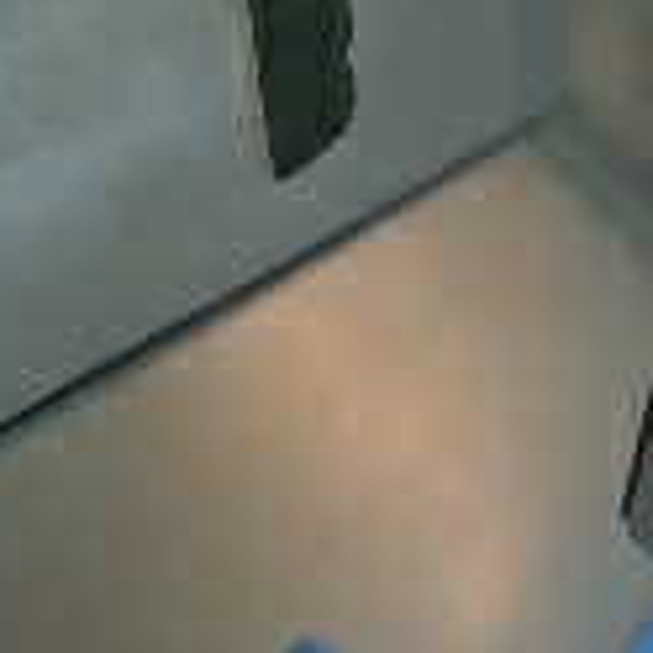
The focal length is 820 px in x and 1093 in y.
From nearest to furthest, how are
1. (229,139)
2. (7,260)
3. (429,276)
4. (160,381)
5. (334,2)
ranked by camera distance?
(334,2), (7,260), (160,381), (229,139), (429,276)

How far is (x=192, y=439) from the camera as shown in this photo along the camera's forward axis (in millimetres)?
403

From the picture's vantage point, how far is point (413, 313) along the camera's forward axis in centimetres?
46.6

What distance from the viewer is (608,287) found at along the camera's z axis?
19.53 inches

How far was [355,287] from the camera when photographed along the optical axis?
0.471 metres

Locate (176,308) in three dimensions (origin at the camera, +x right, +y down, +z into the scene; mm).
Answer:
(-75, -6, 433)

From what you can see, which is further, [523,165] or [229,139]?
[523,165]

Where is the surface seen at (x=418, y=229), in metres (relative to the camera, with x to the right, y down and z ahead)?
(0.057, -0.044, 0.503)

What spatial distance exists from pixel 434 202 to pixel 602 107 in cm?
13.7

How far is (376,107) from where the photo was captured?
504 millimetres

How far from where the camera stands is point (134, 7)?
1.417 ft

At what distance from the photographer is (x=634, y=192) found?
0.546 meters

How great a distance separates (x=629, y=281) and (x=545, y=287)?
0.058m

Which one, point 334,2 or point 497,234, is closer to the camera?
point 334,2

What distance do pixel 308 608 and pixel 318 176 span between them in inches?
7.77

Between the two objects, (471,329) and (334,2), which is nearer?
(334,2)

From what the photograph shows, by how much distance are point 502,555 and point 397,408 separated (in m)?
0.082

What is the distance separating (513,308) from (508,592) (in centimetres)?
14.6

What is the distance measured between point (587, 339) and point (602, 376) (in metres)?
0.022

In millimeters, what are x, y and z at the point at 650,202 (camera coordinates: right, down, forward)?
(217, -63, 539)

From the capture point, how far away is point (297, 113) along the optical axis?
15.0 cm

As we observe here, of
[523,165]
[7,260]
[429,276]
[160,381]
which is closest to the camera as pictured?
[7,260]

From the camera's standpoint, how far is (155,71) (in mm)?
435
